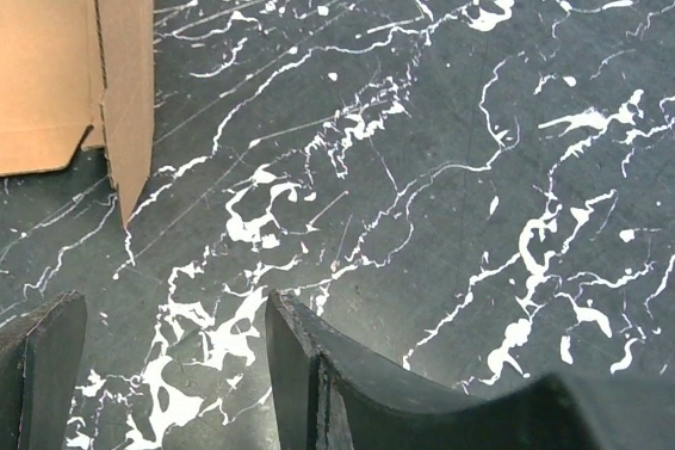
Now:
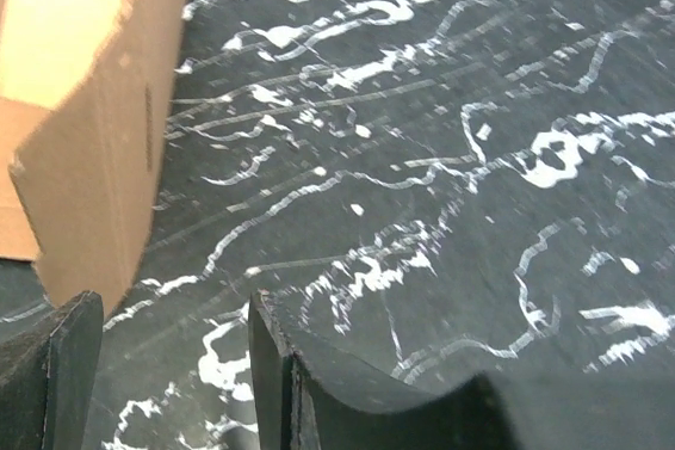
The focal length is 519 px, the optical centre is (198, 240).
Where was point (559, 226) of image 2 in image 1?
[507, 59]
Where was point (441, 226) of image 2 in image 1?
[409, 78]
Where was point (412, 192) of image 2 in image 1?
[377, 54]
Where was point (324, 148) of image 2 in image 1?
[293, 31]
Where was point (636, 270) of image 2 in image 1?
[575, 83]
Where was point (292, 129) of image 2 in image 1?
[260, 19]
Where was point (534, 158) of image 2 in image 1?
[476, 8]
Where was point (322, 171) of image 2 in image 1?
[295, 50]
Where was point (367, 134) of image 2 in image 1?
[327, 12]
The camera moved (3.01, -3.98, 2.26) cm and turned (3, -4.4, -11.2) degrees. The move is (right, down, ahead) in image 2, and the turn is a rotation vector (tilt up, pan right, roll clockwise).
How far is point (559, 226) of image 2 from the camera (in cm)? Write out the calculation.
In image 1: (507, 59)
Lens distortion: small
With the camera's turn undone = (507, 59) rotated by (-3, 4.4, 11.2) degrees = (587, 149)
Disparity in y = 149 - 226 = -77 px
Pixels from centre = 149 - 240 = -91 px
Depth = (focal length · move down - pixels from centre · move ahead) / disparity = (519 · (-3.98) - (-91) · 2.26) / (-77) = (-2065.62 - (-205.66)) / (-77) = -1859.96 / (-77) = 24.2 cm
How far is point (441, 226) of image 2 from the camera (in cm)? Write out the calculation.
In image 1: (409, 78)
Lens distortion: small
With the camera's turn undone = (409, 78) rotated by (-3, 4.4, 11.2) degrees = (480, 151)
Disparity in y = 151 - 226 = -75 px
Pixels from centre = 151 - 240 = -89 px
Depth = (focal length · move down - pixels from centre · move ahead) / disparity = (519 · (-3.98) - (-89) · 2.26) / (-75) = (-2065.62 - (-201.14)) / (-75) = -1864.48 / (-75) = 24.9 cm
